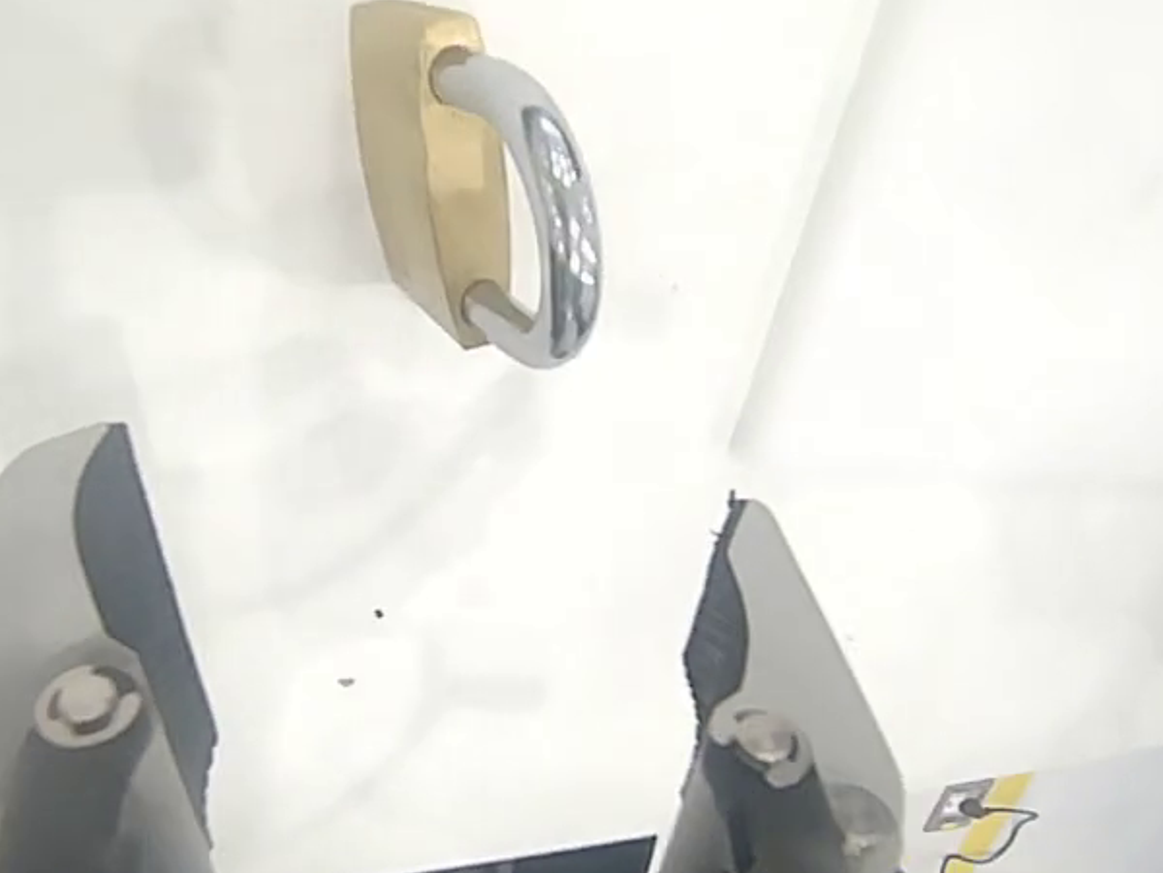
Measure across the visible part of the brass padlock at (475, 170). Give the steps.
True span ≈ 4.7 cm
Endpoints: (440, 7), (517, 362)
Span in the image = √((517 - 440)² + (362 - 7)²) = 363 px
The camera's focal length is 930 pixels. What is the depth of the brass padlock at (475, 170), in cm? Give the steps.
Distance from the camera = focal length · true span / span in the image = 930 · 4.7 / 363 = 12.0 cm
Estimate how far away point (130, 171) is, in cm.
14.0
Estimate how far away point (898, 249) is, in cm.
20.0
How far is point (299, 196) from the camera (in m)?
0.151
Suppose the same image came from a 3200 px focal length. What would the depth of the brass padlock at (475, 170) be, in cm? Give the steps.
Distance from the camera = focal length · true span / span in the image = 3200 · 4.7 / 363 = 41.4 cm
